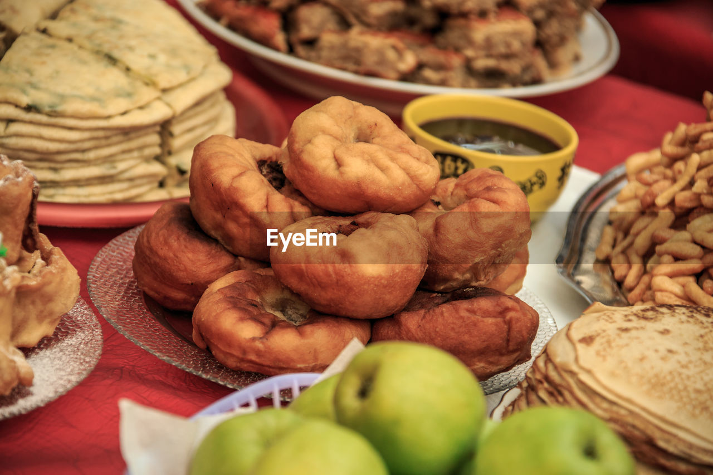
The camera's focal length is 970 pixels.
What's the end-to-end length of the glass plate near [180, 325]? Use cm. Roughly is fine. Just the number.
24
Roughly how long would you say the golden fried doughnut near [269, 326] is? Use cm. Roughly is fine. Just the number.
9
How long is it, the yellow ceramic bowl? Use cm. Roughly is fine. Just the number.
12
